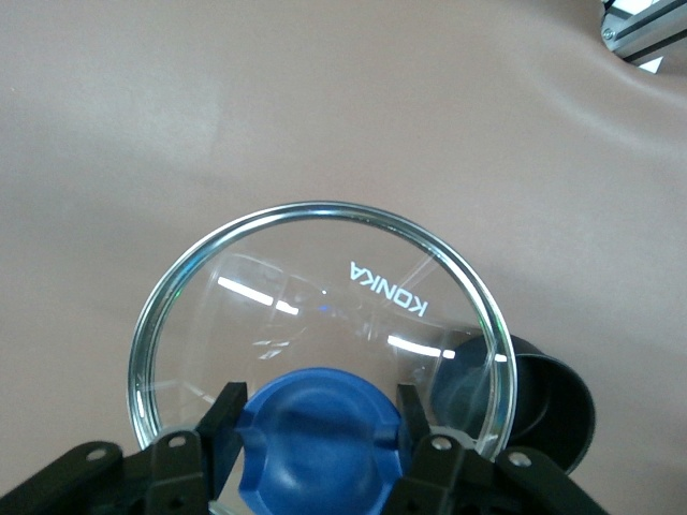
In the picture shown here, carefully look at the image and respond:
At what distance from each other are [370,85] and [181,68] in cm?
21.3

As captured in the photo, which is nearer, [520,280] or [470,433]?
[470,433]

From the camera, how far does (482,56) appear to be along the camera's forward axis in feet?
1.542

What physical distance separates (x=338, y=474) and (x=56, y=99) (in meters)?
0.529

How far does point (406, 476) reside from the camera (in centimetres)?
9.2

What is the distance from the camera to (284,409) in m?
0.137

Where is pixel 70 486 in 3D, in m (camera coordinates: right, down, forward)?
(-0.063, 0.051, 0.093)

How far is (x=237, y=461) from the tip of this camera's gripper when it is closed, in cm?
9.0

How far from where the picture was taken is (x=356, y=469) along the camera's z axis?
134mm

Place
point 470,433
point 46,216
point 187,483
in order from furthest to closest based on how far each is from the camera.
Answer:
point 46,216
point 470,433
point 187,483

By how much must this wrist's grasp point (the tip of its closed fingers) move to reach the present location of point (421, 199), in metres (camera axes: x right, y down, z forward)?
(0.098, -0.137, 0.328)

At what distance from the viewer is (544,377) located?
0.504m

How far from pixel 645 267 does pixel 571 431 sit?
0.223 metres

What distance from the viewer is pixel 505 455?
107mm

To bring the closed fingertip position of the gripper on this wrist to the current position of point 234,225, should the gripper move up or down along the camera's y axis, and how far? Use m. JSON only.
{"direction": "up", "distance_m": 0.078}

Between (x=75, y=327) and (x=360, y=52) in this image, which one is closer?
(x=360, y=52)

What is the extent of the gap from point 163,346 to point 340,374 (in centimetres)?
40.3

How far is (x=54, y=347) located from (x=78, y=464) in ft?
1.664

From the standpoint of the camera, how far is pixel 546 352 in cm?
52.7

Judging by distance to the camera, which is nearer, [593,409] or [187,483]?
[187,483]

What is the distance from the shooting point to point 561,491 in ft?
0.306

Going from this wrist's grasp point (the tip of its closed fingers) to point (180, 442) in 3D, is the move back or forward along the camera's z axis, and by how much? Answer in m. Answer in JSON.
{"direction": "back", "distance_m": 0.052}

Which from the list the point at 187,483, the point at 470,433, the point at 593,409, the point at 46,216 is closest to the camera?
the point at 187,483

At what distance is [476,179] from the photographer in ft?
1.610

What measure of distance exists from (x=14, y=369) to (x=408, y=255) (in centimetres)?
50.4

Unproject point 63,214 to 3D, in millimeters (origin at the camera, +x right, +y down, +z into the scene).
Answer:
(-333, -57, 485)

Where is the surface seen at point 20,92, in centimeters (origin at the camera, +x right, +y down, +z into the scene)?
(-36.6, -19.0, 46.3)
